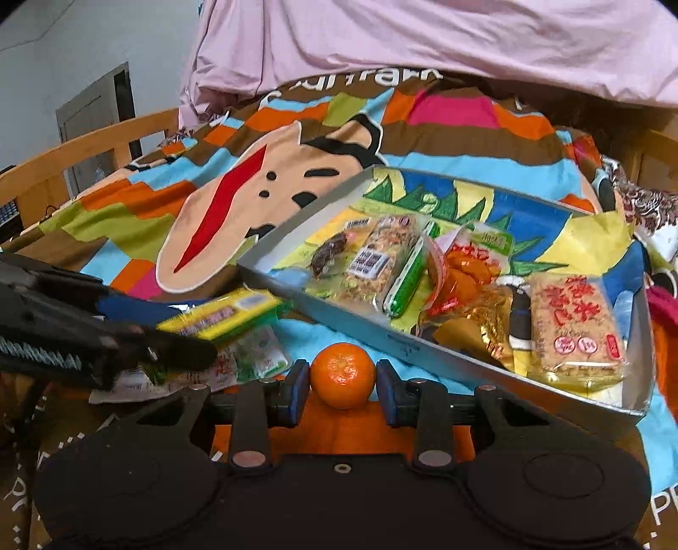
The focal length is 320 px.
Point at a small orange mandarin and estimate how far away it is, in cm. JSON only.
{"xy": [343, 374], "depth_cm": 13.1}
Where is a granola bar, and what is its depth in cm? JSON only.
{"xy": [376, 262], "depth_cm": 25.1}
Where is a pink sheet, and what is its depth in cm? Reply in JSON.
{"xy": [423, 38], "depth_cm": 45.8}
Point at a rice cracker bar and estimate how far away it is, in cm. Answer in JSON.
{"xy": [571, 334], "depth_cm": 17.7}
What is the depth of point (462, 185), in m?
0.356
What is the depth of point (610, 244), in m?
0.240
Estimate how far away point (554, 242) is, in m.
0.286
